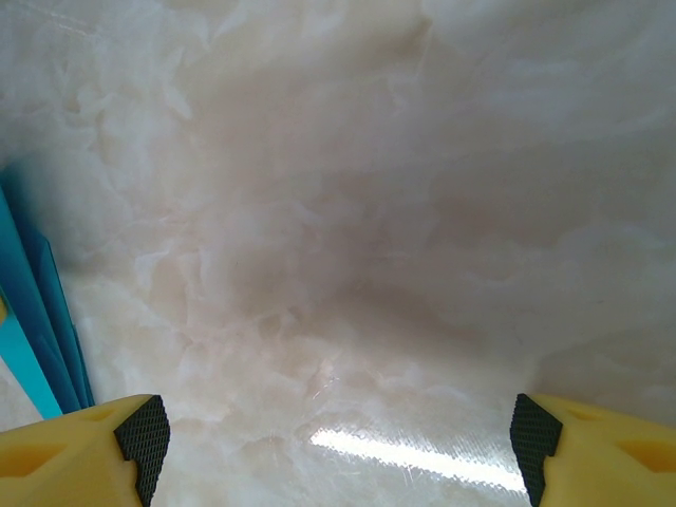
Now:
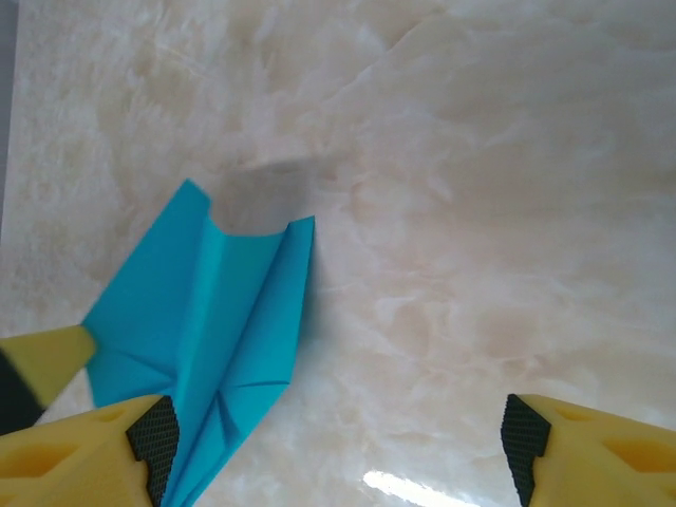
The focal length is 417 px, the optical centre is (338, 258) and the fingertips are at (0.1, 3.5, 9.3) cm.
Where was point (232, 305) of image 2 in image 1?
out of view
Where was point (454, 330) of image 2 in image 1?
[208, 286]
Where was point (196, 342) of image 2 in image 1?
out of view
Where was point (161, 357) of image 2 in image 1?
out of view
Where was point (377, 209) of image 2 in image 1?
[122, 142]
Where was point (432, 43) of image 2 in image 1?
out of view
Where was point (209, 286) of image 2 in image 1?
out of view
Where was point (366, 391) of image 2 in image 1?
[139, 374]
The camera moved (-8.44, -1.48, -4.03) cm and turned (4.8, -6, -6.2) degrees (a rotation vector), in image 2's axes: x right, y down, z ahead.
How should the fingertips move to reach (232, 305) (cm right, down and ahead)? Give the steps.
In image 1: out of view, so can't triangulate
Estimated depth ~ 22.8 cm
Right of the camera = (x - centre x) * depth / focal length = (232 - 338) * 22.8 / 417 = -5.8 cm
Down from the camera = (y - centre y) * depth / focal length = (305 - 258) * 22.8 / 417 = 2.6 cm
Offset = (right, down, depth) - fingertips = (-5.8, 2.6, 22.8) - (0.1, 3.5, 9.3) = (-5.9, -0.9, 13.5) cm
Is that point where the fingertips would close? no
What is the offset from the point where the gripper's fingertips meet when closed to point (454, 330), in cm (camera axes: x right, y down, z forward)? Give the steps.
In image 1: (208, 286)
Lens distortion: small
Corrected for the turn = (208, 286) rotated by (-4.8, 6, 6.2) degrees = (250, 308)
Disparity in x = 250 - 454 = -204 px
Pixels from centre = 250 - 338 = -88 px
Depth = (focal length * move right - pixels from centre * move ahead) / disparity = (417 * (-8.44) - (-88) * (-4.03)) / (-204) = (-3519.48 - 354.64) / (-204) = -3874.12 / (-204) = 19.0 cm
Right of the camera = (x - centre x) * depth / focal length = (454 - 338) * 19.0 / 417 = 5.3 cm
Down from the camera = (y - centre y) * depth / focal length = (330 - 258) * 19.0 / 417 = 3.3 cm
Offset = (right, down, depth) - fingertips = (5.3, 3.3, 19.0) - (0.1, 3.5, 9.3) = (5.2, -0.2, 9.7) cm
Is that point where the fingertips would close? no
